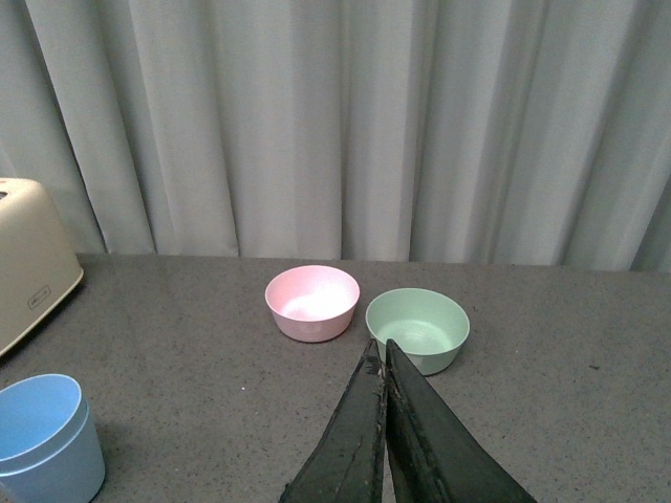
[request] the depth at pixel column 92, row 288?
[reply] 62.2 centimeters or so.
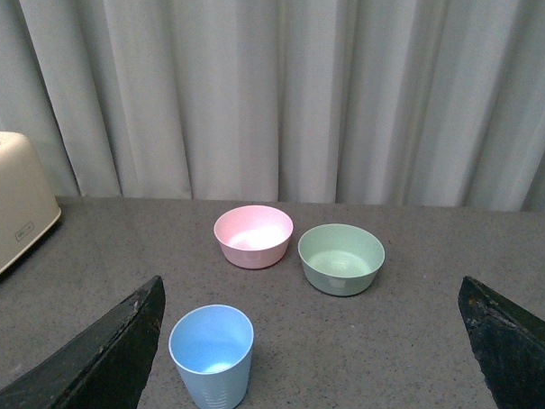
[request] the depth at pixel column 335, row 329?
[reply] 43.3 centimeters or so.
